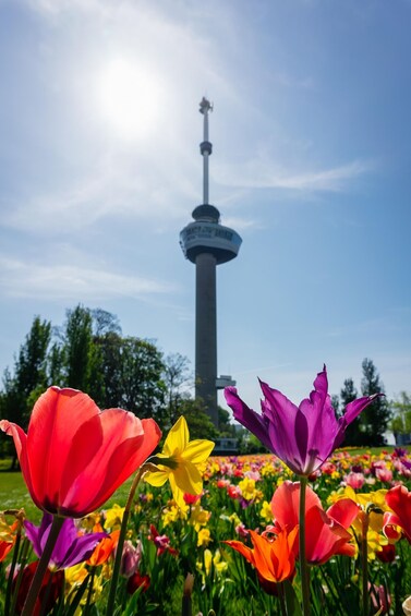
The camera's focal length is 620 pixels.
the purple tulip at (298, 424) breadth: 87mm.
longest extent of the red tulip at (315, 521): 80mm.
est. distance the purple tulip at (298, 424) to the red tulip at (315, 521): 89mm.
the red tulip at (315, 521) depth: 508mm.
